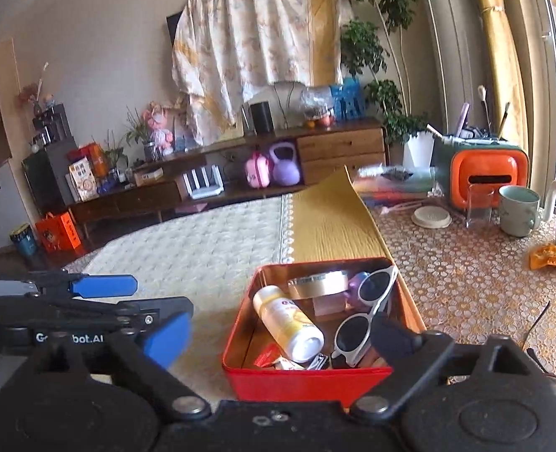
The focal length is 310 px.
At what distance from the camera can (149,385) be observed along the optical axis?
59 mm

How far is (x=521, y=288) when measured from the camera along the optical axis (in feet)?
1.096

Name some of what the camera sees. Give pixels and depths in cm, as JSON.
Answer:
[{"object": "red tin box", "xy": [309, 379], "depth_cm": 24.3}, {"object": "round silver tin", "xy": [319, 283], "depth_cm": 34.4}]

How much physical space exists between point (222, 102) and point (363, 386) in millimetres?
1955

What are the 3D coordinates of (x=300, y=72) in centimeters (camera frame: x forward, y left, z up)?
(171.6, -13.0, 92.8)

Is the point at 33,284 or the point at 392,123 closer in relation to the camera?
the point at 33,284

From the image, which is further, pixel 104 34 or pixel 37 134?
pixel 37 134

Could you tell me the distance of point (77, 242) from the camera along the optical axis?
2.264m

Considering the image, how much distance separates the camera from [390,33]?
4.895ft

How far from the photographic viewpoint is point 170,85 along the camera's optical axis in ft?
6.524

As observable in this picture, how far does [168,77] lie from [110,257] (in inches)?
68.65

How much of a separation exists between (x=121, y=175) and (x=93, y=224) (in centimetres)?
57.0

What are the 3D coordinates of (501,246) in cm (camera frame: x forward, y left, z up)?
(43.3, -38.4, -2.9)

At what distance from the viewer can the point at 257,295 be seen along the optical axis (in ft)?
1.250

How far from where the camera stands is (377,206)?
655mm

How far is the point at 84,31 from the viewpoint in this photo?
73.07 inches

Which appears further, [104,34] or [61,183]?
[61,183]

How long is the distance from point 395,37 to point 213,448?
1.983 m
